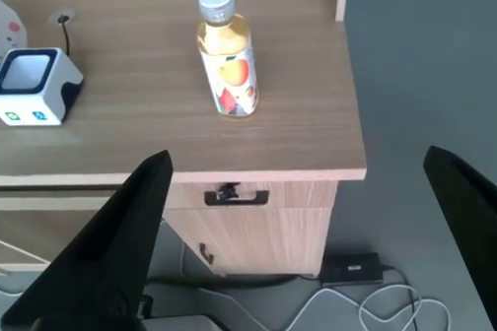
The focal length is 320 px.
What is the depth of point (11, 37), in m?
0.578
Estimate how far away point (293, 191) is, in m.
0.516
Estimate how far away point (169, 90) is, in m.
0.539
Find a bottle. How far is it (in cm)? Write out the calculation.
Pixel: (225, 44)
Endpoints: (203, 61), (252, 54)
Size in the image = √((252 − 203)² + (61 − 54)²) = 49 px
True size ≈ 6.1 cm
Distance = focal length × true size ÷ size in the image = 320 × 6.1 ÷ 49 = 39.8 cm
